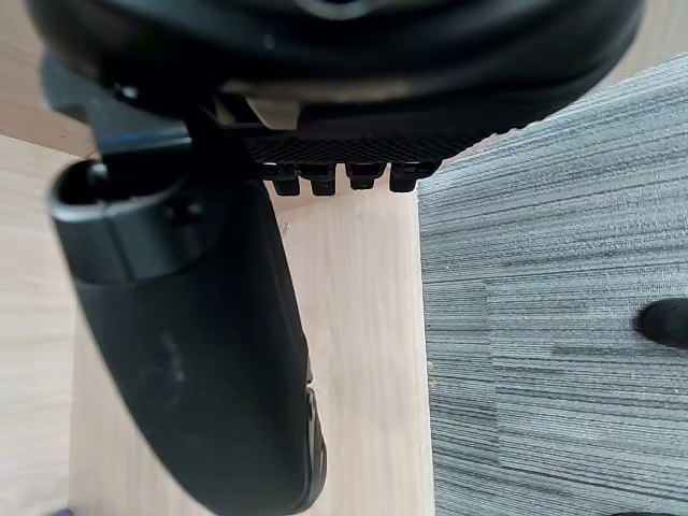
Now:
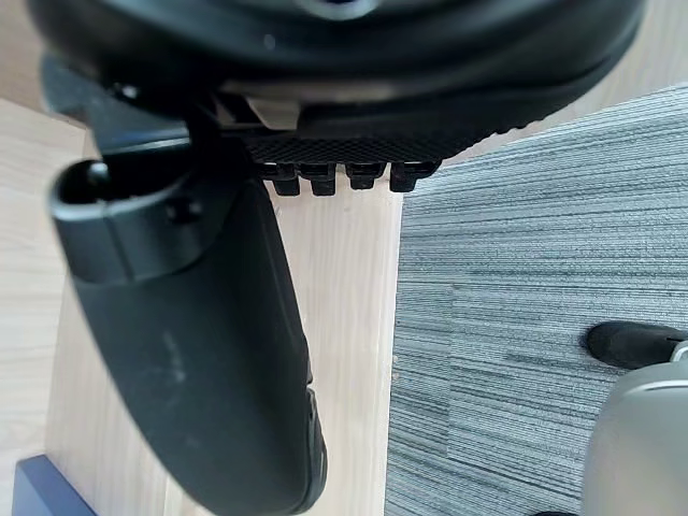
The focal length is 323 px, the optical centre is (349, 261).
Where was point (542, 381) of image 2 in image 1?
[596, 372]
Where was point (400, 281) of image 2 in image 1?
[426, 282]
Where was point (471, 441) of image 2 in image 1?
[525, 445]
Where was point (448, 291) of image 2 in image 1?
[480, 287]
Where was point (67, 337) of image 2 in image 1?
[83, 378]
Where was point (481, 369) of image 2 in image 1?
[527, 366]
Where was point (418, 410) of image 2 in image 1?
[463, 417]
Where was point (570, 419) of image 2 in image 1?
[633, 410]
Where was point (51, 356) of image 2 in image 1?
[67, 401]
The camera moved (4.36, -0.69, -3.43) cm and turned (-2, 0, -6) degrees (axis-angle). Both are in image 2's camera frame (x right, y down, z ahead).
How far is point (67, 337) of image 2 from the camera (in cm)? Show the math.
Same point in image 1: (83, 378)
Lens distortion: small
Without the rotation = (83, 378) rotated by (2, 0, 6) degrees = (76, 337)
Shift in x = 76 - 67 = 9 px, too small to triangulate
Depth by eye ≈ 48.5 cm
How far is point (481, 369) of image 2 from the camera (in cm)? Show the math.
Same point in image 1: (527, 366)
Lens distortion: small
Without the rotation = (527, 366) rotated by (2, 0, 6) degrees = (514, 371)
Shift in x = 514 - 481 = 33 px
Pixels from centre = 514 - 349 = 165 px
Depth = (focal length × move right - pixels from centre × move ahead) / shift = (323 × 4.36 - 165 × (-3.43)) / 33 = (1408.28 - (-565.95)) / 33 = 1974.23 / 33 = 59.8 cm
